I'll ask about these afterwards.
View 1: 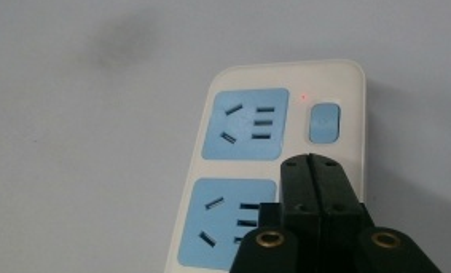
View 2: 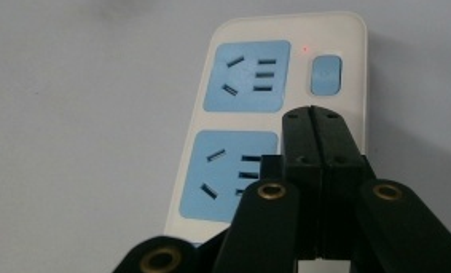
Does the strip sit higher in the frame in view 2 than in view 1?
yes

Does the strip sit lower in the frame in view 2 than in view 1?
no

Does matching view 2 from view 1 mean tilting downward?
yes

